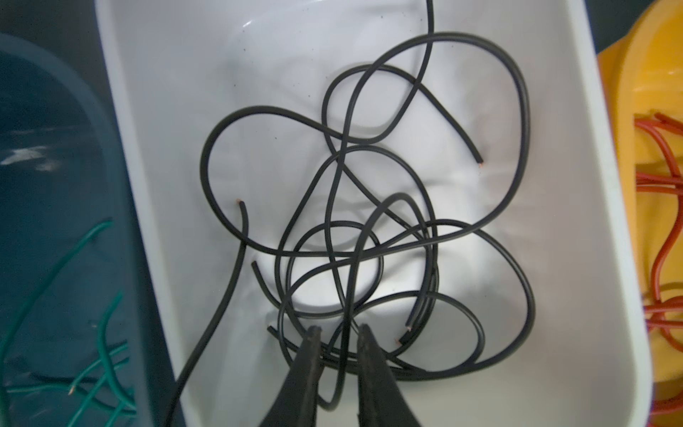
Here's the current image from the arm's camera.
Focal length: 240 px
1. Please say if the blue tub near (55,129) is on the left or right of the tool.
left
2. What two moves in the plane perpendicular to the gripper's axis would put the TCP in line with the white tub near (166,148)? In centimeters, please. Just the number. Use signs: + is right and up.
-6.5, 6.5
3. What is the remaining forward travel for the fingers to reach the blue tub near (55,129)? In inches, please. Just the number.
3.0
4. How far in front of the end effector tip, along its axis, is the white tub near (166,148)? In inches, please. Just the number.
1.3
